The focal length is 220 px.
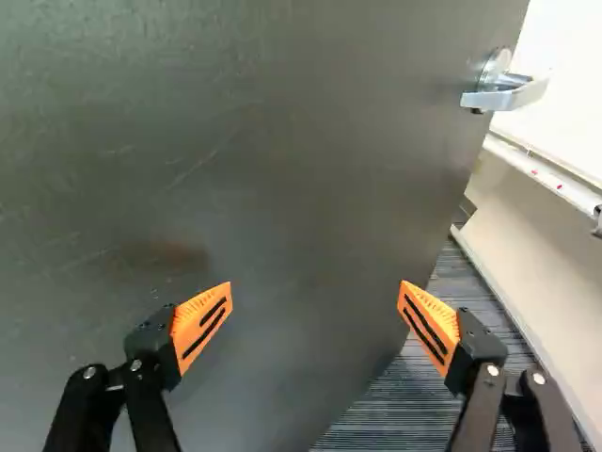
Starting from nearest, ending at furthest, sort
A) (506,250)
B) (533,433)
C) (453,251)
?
(533,433)
(506,250)
(453,251)

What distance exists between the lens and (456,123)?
0.340 m

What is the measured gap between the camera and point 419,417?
2.678 feet

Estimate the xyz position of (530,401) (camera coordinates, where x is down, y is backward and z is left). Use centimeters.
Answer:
(7.1, -9.1, -9.4)

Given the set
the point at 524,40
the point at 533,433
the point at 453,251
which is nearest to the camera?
the point at 533,433

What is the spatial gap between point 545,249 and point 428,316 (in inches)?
46.95

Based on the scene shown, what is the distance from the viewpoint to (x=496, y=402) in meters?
0.088

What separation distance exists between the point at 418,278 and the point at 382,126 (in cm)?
47.0

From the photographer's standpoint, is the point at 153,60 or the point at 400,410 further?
the point at 400,410

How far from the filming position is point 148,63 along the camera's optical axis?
0.401ft

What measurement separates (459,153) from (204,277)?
1.466ft

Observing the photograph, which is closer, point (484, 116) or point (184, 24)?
point (184, 24)

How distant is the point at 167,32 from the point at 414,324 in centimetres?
23.7

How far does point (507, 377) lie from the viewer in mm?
101

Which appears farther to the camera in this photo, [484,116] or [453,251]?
[453,251]

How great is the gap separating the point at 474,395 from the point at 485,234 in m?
1.494

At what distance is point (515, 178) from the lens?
1.080m

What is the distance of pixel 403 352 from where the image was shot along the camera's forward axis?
0.990m

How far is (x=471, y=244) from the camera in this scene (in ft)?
4.435

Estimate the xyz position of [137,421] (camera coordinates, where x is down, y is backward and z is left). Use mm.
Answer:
(70, -82, 65)

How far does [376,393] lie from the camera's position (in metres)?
0.885

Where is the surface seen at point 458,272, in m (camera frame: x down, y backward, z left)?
(0.215, -1.298, -0.871)

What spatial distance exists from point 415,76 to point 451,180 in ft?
0.821
